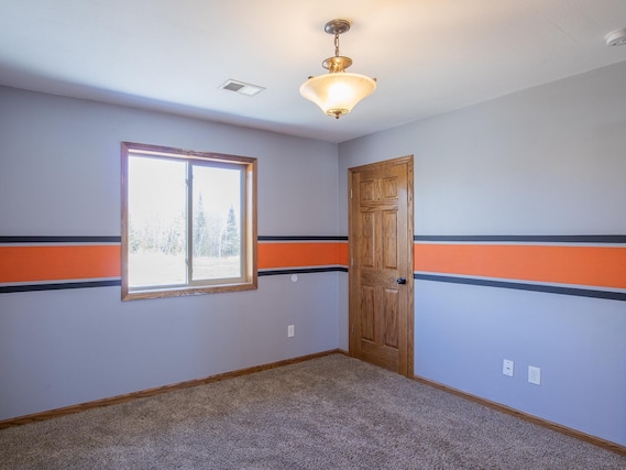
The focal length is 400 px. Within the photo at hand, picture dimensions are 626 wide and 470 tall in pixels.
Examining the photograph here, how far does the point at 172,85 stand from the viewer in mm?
2765

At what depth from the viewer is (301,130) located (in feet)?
13.0

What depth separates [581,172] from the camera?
2.62 meters

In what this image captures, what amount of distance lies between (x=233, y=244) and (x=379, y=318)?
164cm

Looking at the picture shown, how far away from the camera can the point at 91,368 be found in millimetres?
3037

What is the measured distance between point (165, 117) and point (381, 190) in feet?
6.96

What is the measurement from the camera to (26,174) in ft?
9.25

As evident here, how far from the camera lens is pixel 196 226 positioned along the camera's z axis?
3.67 m

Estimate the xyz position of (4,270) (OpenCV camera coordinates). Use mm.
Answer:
(-2131, 244, 2737)

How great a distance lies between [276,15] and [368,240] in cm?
263

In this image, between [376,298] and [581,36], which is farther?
[376,298]

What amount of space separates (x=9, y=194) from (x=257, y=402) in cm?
237

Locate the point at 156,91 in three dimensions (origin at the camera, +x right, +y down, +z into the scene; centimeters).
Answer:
(-114, -104, 289)

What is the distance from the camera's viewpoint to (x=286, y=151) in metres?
4.13

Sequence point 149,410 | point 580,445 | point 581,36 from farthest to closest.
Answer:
point 149,410 > point 580,445 > point 581,36

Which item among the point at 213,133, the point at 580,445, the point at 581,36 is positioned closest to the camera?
the point at 581,36

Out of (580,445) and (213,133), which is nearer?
(580,445)

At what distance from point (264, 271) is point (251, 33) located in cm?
235

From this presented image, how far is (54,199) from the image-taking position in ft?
9.57

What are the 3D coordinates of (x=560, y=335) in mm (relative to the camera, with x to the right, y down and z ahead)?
(1679, 680, 2711)

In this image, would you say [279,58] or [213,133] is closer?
[279,58]

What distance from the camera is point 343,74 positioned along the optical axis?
1.84 meters

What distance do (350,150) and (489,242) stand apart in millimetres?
1865
